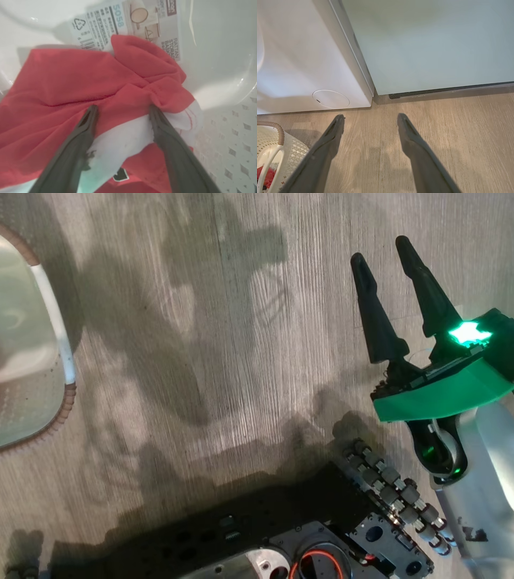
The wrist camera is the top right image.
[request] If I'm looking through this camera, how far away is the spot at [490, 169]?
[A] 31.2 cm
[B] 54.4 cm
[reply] [A]
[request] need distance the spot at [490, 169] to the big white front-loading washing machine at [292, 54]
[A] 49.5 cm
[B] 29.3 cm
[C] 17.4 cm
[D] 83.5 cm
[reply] [A]
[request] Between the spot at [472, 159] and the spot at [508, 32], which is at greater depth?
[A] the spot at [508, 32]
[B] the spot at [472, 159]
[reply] [B]
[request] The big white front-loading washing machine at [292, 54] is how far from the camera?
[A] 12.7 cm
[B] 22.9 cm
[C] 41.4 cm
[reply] [B]
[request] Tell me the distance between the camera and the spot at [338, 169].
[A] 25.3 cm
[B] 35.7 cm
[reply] [B]
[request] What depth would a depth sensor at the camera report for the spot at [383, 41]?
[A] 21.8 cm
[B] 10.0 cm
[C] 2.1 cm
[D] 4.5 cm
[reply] [A]
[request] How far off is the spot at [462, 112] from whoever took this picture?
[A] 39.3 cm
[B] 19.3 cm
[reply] [A]
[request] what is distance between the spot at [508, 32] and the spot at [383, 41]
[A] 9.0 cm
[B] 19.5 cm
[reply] [B]
